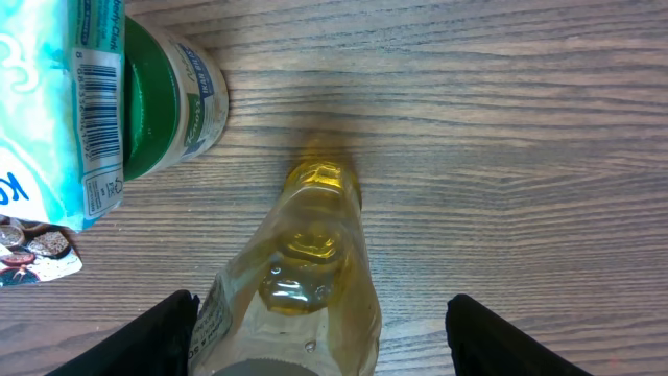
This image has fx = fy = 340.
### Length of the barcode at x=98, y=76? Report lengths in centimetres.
3

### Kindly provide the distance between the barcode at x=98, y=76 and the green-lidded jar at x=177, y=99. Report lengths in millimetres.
36

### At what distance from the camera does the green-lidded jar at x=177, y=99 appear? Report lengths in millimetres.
127

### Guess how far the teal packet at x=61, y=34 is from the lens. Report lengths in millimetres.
78

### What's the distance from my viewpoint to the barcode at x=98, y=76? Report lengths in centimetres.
9

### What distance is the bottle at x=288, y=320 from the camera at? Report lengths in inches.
3

